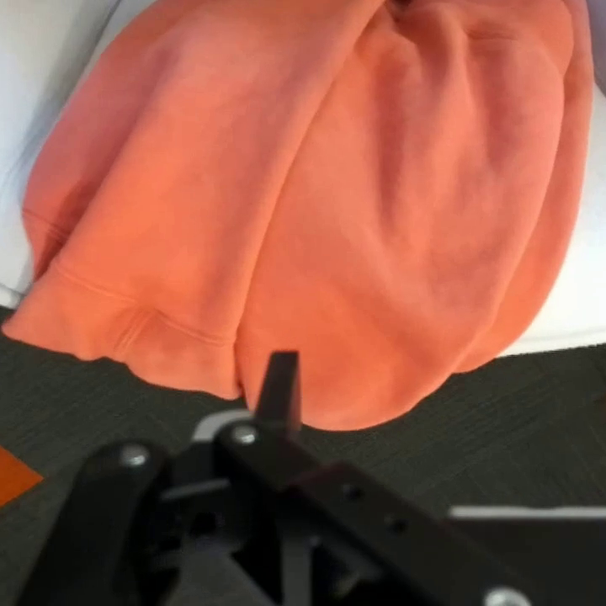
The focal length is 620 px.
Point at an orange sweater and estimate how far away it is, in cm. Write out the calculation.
Position in the image: (307, 179)
Opposite edges: (24, 214), (576, 214)
Size in the image = 576 − 24 = 552 px
Physical size ≈ 29.2 cm
Depth = focal length × physical size ÷ size in the image = 620 × 29.2 ÷ 552 = 32.8 cm
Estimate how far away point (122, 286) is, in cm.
29.2
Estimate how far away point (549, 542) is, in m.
0.09
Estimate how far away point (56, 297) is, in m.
0.29
